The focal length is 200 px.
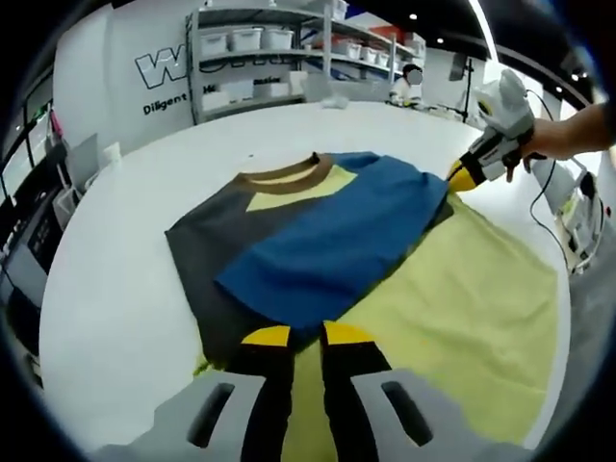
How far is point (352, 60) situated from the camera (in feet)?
6.61

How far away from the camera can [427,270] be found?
0.16m

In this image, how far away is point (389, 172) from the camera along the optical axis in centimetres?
26.3

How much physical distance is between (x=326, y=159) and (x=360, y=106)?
88.8 centimetres

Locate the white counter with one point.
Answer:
(115,289)

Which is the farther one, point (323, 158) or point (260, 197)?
point (323, 158)

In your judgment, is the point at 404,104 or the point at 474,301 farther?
the point at 404,104

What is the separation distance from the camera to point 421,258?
0.17 metres

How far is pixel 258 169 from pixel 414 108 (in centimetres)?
146.3

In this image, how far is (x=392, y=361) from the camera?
0.10 meters

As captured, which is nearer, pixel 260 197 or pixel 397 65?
pixel 260 197

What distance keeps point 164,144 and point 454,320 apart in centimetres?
81.2

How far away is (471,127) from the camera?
3.657 feet

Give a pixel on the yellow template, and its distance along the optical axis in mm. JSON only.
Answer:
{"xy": [462, 308], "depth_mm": 125}

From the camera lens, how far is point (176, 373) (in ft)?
0.29

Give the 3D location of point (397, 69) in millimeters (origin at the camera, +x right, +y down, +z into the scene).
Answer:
(1566, -2932, 2614)

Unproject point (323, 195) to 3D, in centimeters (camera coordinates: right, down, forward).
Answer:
(1.3, -4.0, 23.0)

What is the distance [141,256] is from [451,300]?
30.2 cm

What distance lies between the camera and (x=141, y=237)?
0.609 ft

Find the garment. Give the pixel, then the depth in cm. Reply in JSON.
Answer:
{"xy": [318, 240], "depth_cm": 17.3}
